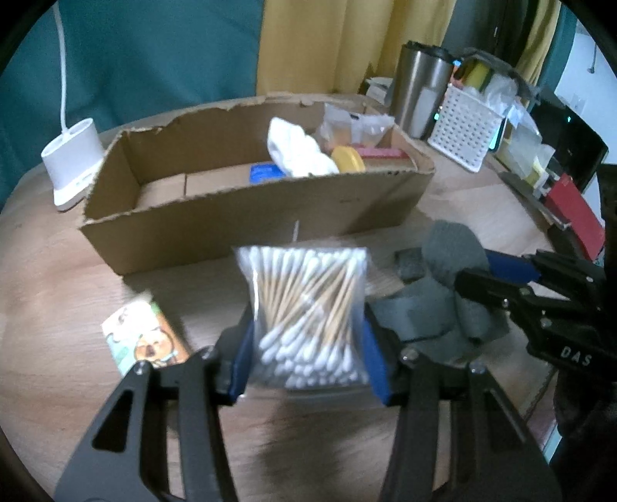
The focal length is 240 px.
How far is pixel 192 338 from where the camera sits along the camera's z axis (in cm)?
13.0

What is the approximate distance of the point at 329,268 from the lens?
0.389ft

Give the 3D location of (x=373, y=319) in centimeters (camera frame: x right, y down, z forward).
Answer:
(3.0, 3.2, 10.3)

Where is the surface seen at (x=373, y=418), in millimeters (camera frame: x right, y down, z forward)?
(40, 102, 113)

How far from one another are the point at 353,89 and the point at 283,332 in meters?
0.551

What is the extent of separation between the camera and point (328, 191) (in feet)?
0.453

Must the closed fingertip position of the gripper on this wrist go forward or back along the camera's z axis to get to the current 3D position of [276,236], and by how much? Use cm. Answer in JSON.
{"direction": "forward", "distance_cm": 3.4}

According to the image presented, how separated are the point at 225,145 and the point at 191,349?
0.182 meters

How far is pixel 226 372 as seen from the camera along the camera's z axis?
0.229 feet

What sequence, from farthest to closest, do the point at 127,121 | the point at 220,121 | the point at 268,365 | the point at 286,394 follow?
1. the point at 127,121
2. the point at 220,121
3. the point at 286,394
4. the point at 268,365

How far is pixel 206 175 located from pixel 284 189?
5.25 inches

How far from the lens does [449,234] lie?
14.2cm

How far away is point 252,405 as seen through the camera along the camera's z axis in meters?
0.112

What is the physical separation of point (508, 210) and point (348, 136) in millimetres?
282

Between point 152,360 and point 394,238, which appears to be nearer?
point 152,360

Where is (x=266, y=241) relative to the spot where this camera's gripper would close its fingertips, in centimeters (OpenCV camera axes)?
(-2.9, -4.0, 3.6)

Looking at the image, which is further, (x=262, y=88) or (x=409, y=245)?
(x=262, y=88)

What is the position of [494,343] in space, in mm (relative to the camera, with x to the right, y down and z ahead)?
(159, 80, 144)

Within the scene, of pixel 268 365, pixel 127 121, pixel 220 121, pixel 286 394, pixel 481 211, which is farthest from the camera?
pixel 127 121

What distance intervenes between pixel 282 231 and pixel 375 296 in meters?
0.080

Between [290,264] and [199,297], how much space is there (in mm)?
76

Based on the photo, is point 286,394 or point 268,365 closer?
point 268,365

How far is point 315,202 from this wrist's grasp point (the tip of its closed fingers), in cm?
6.5

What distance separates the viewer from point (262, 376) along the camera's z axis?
0.089m

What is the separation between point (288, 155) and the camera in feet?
0.545

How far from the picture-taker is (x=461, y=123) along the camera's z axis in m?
0.262

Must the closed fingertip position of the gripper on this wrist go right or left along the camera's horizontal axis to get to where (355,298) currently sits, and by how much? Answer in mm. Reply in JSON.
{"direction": "right", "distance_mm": 24}
